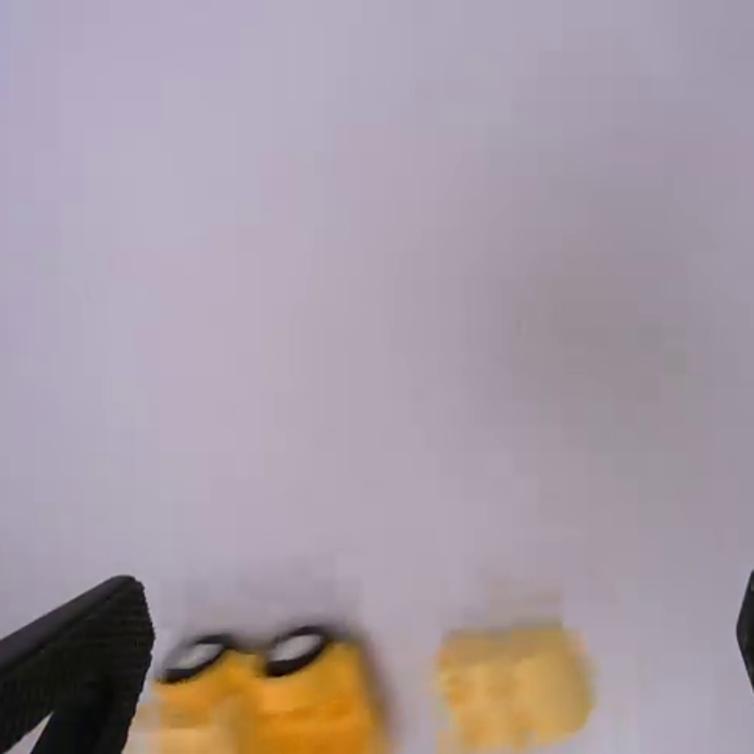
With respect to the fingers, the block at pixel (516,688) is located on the right.
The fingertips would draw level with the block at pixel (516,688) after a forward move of 6.9 cm.
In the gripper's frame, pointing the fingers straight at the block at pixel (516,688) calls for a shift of 2.5 cm right and 10.7 cm down.
